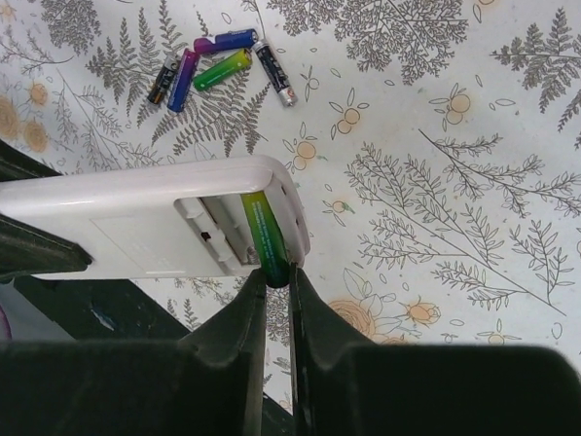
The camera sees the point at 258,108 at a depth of 0.26 m.
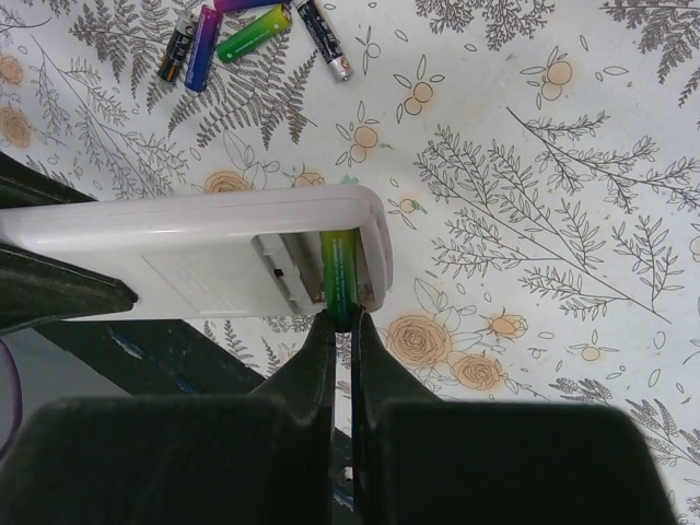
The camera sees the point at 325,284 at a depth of 0.13 m.
